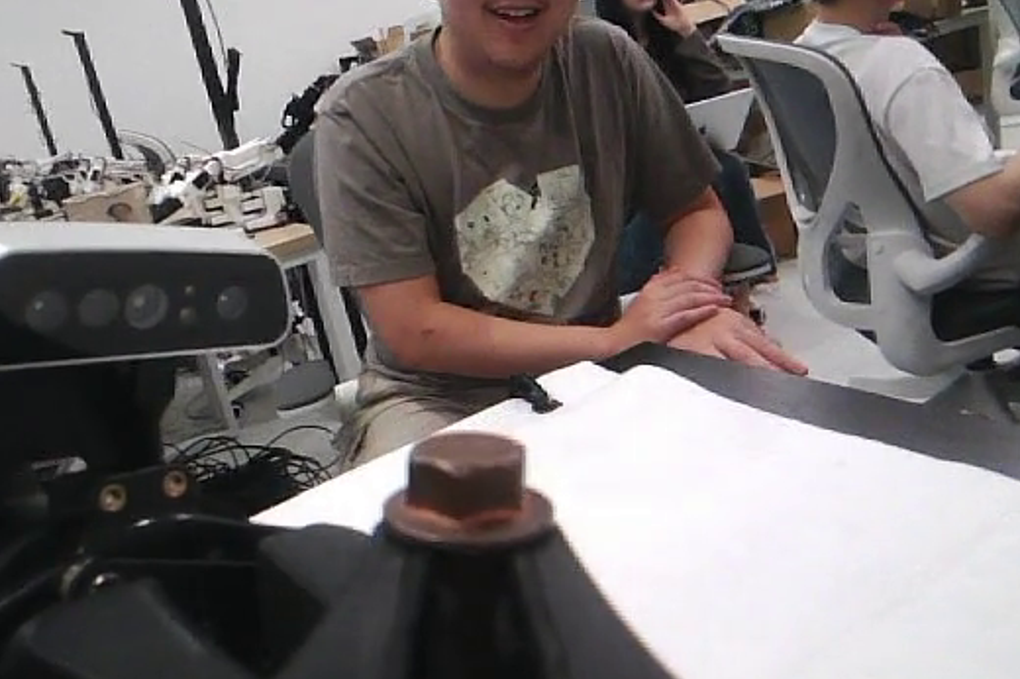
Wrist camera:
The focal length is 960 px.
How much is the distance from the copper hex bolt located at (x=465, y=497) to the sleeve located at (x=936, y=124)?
Roughly 165.4 cm in a straight line.
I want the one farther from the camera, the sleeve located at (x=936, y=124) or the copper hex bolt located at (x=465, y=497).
The sleeve is deeper.
